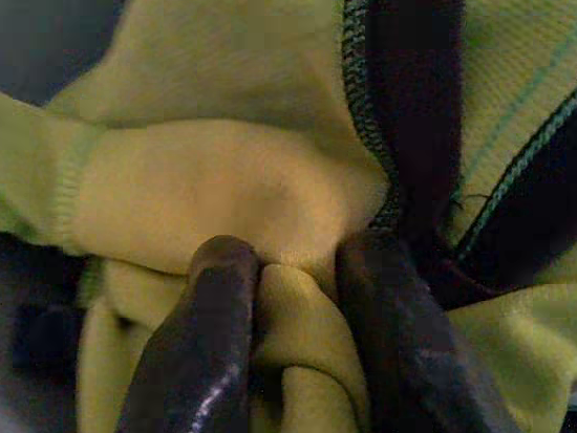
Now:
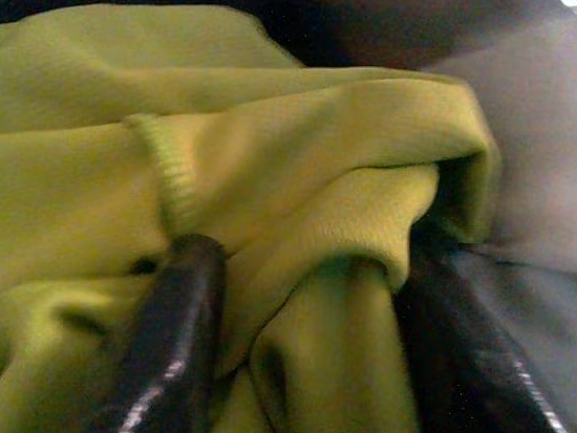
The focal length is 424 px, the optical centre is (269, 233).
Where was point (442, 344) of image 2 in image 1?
on the gripper
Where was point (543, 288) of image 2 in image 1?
out of view
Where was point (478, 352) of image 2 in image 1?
on the gripper
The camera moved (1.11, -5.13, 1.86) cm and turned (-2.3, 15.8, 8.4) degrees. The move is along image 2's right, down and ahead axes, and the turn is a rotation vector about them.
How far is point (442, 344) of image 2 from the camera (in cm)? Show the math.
Same point in image 1: it moves with the camera, so can't triangulate
Estimated depth ≈ 6.1 cm
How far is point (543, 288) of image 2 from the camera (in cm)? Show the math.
Same point in image 1: out of view, so can't triangulate
Estimated depth ≈ 9.1 cm
